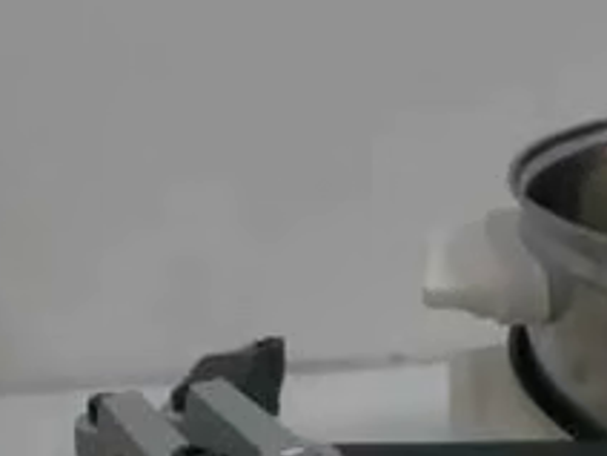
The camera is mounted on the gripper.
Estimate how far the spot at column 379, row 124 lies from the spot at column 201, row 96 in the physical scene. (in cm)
Just about 12.6 cm.

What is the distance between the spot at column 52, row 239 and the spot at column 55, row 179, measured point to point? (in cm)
approx 4.5 cm

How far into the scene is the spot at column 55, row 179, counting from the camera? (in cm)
70.2 cm or so.

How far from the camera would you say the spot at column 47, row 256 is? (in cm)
Roughly 72.0 cm.

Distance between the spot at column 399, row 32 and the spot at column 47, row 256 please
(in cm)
Roughly 30.4 cm.

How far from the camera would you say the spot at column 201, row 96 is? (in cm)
Its depth is about 67.2 cm.

